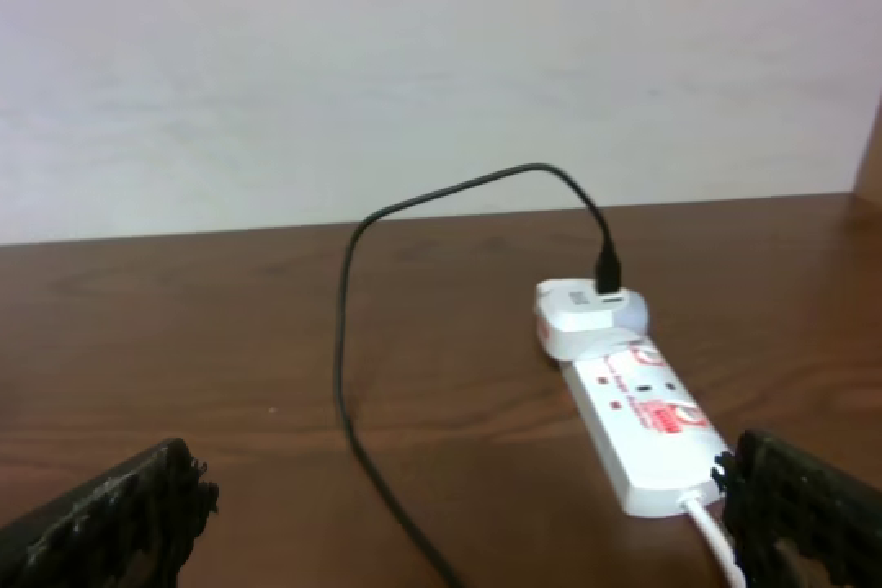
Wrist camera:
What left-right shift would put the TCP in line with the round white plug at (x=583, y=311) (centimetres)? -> Taken left-right from the claw, the round white plug at (x=583, y=311) is located 8.1 cm to the right.
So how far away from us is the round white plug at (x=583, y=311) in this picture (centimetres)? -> From where the picture was taken, the round white plug at (x=583, y=311) is about 33.5 cm away.
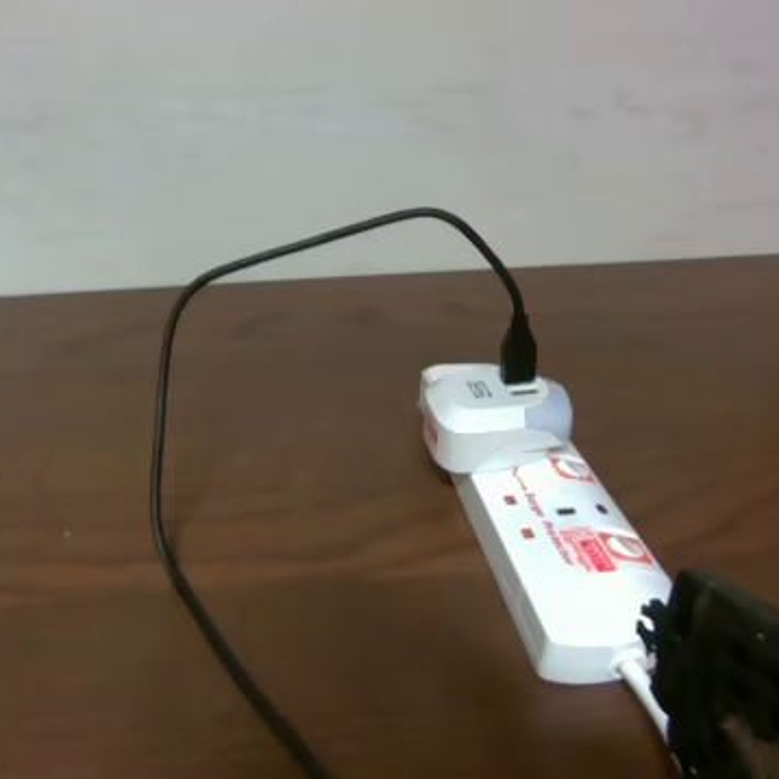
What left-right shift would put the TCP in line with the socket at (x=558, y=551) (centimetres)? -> Taken left-right from the claw, the socket at (x=558, y=551) is located 11.0 cm to the right.
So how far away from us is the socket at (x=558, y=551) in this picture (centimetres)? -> From where the picture was taken, the socket at (x=558, y=551) is about 29.3 cm away.
